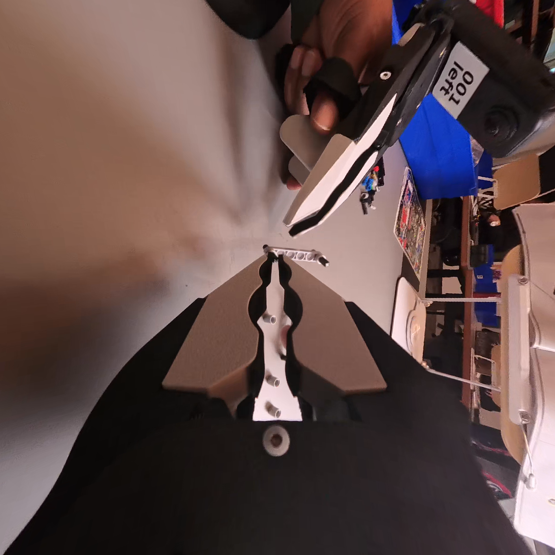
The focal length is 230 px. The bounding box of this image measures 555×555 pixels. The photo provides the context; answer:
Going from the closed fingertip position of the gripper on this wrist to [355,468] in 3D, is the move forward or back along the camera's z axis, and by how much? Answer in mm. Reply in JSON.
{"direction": "back", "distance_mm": 107}

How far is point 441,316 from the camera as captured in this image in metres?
2.289

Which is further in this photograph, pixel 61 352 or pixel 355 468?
pixel 61 352

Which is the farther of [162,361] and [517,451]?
[517,451]

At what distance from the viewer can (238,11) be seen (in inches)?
6.43

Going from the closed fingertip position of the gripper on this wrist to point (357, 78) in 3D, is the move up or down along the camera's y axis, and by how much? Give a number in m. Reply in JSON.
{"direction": "up", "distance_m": 0.124}

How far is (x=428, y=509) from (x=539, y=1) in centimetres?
367.1

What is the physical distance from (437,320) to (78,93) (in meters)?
2.735

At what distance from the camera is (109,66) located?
0.118m

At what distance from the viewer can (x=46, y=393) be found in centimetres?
10.0

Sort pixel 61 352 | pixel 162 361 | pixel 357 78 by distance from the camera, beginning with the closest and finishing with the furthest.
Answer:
pixel 162 361 → pixel 61 352 → pixel 357 78

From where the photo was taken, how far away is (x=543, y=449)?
304 millimetres

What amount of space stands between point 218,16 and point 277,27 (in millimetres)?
70

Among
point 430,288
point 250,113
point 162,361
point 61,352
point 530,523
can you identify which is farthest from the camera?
point 430,288

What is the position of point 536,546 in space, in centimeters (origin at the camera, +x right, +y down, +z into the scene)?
(36.3, 37.7, 32.6)

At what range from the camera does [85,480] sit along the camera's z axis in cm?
4.7

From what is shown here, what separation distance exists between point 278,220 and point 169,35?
5.22 inches

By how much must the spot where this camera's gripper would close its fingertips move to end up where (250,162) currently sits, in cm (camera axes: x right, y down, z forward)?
(-2.1, -7.6, 3.0)

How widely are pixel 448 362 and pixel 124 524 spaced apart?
198.9 centimetres

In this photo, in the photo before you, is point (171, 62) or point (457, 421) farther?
point (171, 62)

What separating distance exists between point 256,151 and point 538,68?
180 millimetres

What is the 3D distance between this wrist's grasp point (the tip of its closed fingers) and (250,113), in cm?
12.1

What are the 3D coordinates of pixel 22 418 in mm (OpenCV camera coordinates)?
(-104, 58, 95)

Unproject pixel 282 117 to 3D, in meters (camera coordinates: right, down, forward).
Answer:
(0.005, -0.144, 0.211)

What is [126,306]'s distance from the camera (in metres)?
0.122

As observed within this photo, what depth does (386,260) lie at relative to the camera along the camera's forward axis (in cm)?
39.3

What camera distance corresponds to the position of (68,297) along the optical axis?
10.6 cm
